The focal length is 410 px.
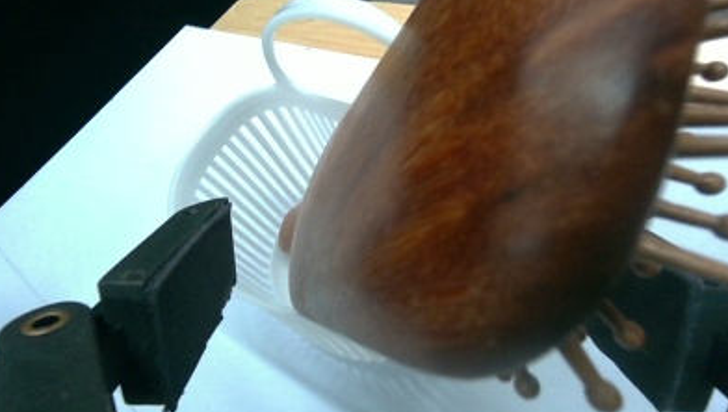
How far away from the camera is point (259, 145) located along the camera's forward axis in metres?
0.22

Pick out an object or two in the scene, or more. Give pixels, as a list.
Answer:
- brown wooden paddle hairbrush (507, 166)

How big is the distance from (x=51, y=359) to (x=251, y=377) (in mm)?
185

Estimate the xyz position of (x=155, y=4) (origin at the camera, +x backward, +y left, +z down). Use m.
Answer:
(-1.037, 0.550, -0.531)

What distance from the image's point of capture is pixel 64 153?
40.0 centimetres

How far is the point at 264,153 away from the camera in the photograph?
22.4 cm

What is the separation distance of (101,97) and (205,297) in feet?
3.86

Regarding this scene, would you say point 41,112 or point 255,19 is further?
point 41,112

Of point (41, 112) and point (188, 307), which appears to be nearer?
point (188, 307)

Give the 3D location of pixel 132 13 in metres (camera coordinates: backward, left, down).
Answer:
(-1.000, 0.588, -0.489)

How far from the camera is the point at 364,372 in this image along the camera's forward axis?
0.21m

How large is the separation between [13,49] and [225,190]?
98.5 cm

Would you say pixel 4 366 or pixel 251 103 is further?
pixel 251 103

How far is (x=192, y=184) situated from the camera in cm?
19.5

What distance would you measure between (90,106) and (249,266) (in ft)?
3.35

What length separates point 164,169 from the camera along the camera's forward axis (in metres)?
0.34

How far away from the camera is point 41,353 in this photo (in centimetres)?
5.4

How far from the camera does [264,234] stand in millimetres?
255
